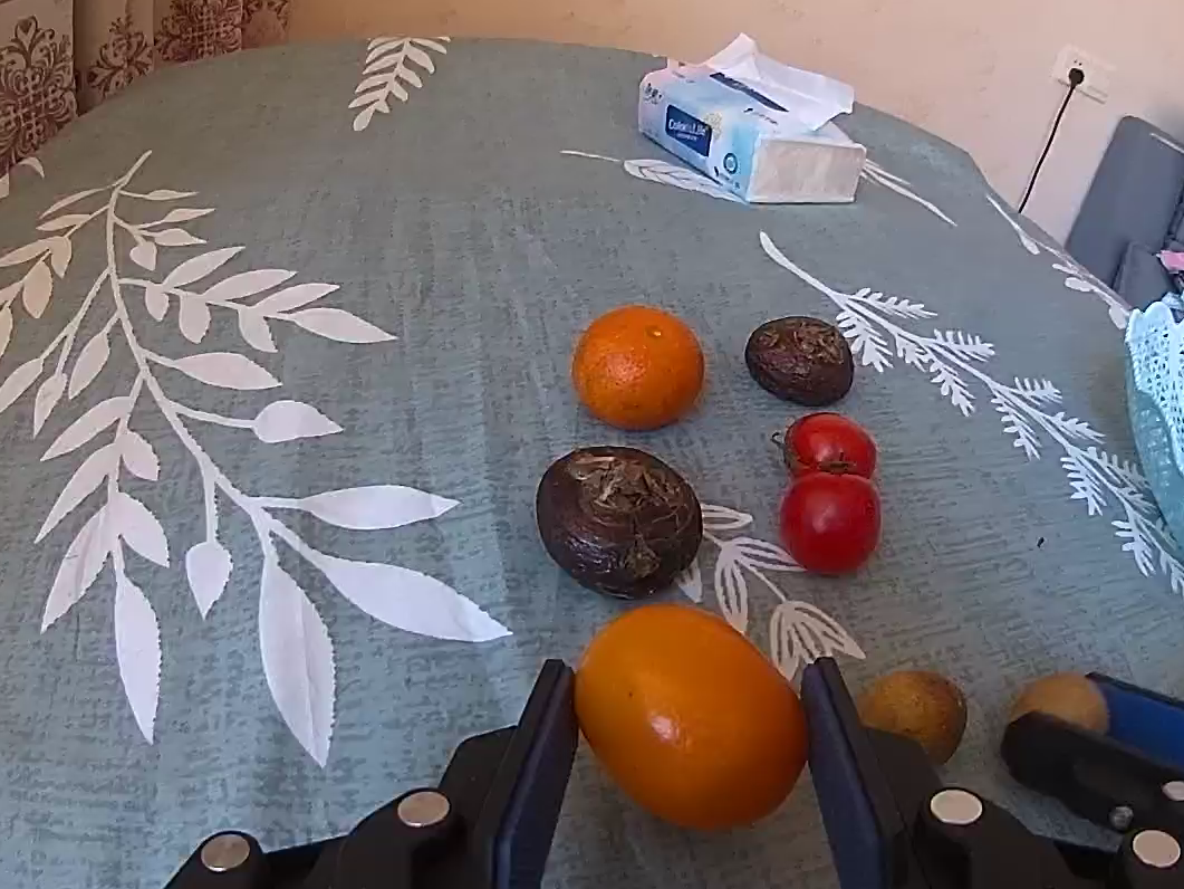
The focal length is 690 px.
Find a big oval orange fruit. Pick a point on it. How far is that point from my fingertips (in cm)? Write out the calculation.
Where the fingertips would meet: at (687, 681), depth ≈ 13.1 cm
Big oval orange fruit: at (686, 714), depth ≈ 10.7 cm
Forward = object depth − fingertip depth = 10.7 − 13.1 = -2.4 cm
Right of the fingertips ≈ 0.0 cm
Down from the fingertips ≈ -0.1 cm
Straight-line distance = √(forward² + right² + down²) = √((-2.4)² + 0.0² + (-0.1)²) = 2.4 cm
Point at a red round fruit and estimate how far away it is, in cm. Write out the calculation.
Pixel: (829, 517)
Edge pixels: (830, 472), (830, 574)
Apparent size = 574 − 472 = 102 px
Physical size ≈ 2.8 cm
Distance = focal length × physical size / apparent size = 690 × 2.8 / 102 = 18.9 cm
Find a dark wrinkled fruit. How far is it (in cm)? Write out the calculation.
Pixel: (618, 517)
Edge pixels: (537, 522), (701, 522)
Apparent size = 701 − 537 = 164 px
Physical size ≈ 4.0 cm
Distance = focal length × physical size / apparent size = 690 × 4.0 / 164 = 16.8 cm
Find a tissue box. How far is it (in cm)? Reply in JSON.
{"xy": [699, 114], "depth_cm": 36.0}
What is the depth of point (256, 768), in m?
0.11
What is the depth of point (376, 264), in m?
0.24
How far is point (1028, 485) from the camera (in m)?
0.25
